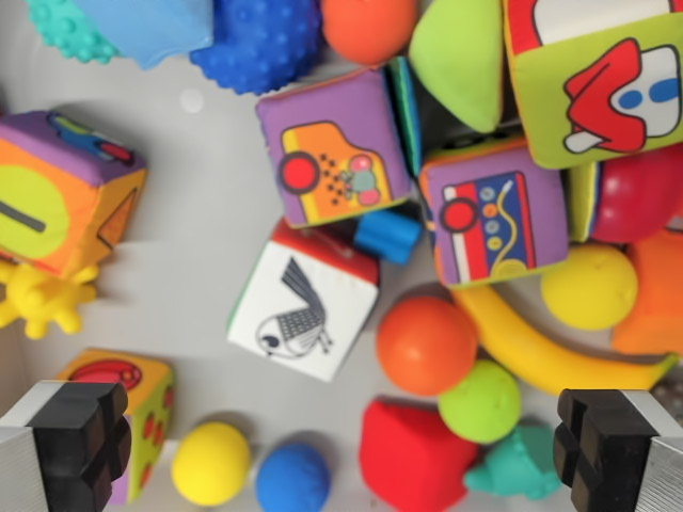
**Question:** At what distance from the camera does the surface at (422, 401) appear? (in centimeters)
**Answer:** 44.1 cm

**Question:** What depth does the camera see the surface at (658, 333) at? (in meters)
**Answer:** 0.384 m

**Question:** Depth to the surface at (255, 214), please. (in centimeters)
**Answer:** 40.6 cm

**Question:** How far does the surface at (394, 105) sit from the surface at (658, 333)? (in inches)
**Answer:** 9.7 in

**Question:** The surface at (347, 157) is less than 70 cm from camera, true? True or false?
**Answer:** True

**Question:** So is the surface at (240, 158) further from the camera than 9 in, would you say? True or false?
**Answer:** True

